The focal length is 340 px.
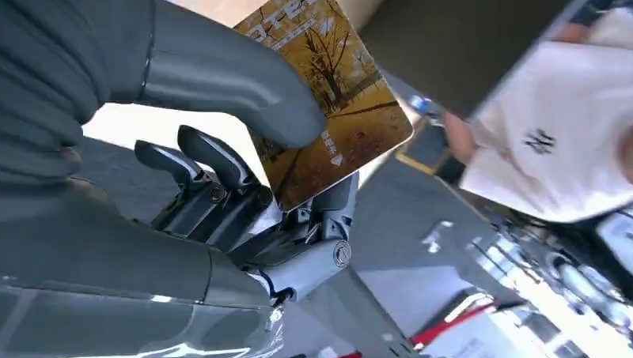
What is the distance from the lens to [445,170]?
267.8 centimetres

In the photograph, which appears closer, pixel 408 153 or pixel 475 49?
pixel 475 49

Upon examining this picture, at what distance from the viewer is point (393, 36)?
0.396 meters

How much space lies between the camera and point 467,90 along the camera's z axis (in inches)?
10.98

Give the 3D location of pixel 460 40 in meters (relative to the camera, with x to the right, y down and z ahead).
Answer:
(0.131, -0.126, 0.309)

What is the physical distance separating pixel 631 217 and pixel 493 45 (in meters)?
1.960

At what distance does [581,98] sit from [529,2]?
633 mm

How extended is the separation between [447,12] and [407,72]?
0.070 m

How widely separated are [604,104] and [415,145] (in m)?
1.518

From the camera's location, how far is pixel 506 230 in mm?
1922

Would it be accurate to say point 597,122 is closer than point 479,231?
Yes

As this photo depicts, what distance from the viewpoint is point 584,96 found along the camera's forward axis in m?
0.740

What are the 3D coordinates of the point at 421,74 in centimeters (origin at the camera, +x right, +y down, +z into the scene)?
(10.2, -10.2, 33.1)

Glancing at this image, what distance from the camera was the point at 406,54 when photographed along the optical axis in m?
0.362

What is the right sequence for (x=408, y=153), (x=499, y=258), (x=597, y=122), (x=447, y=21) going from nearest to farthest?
(x=447, y=21) < (x=597, y=122) < (x=408, y=153) < (x=499, y=258)

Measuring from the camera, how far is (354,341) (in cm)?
144.1

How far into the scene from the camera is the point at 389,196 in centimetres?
242.0

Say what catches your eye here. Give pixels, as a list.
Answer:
- card (330, 89)
